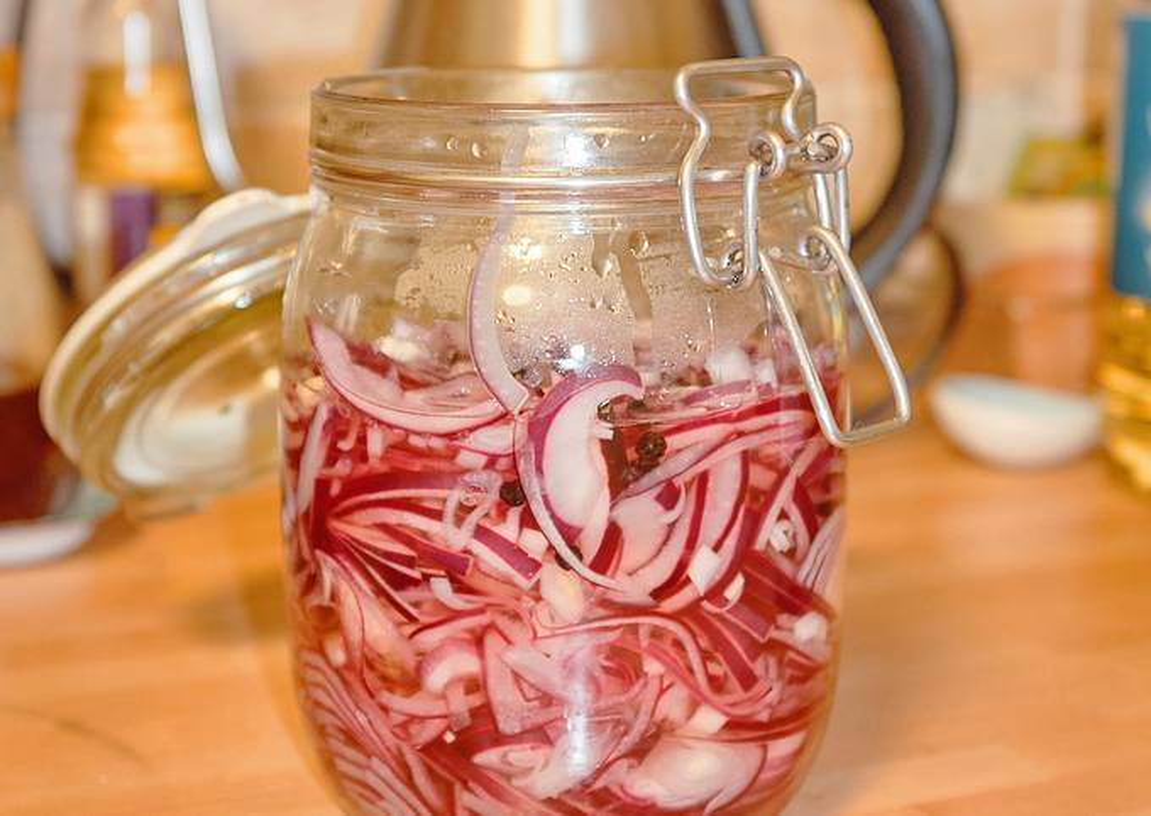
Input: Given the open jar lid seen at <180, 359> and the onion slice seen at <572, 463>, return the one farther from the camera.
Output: The open jar lid.
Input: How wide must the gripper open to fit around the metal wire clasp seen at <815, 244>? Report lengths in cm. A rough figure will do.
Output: 3 cm.
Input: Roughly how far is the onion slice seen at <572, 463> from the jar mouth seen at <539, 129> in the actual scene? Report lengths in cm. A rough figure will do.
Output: 6 cm.
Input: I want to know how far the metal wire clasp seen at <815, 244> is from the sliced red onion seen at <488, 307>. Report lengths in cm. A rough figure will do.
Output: 7 cm.
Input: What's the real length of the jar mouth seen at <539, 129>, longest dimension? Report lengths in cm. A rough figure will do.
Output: 9 cm.
